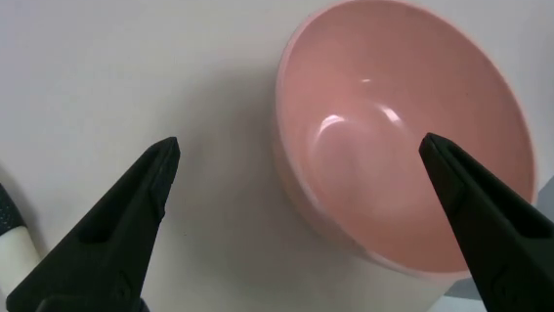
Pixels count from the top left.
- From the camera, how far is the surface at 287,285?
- 0.20m.
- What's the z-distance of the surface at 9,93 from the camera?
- 0.19m.
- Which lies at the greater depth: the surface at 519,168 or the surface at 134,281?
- The surface at 519,168.
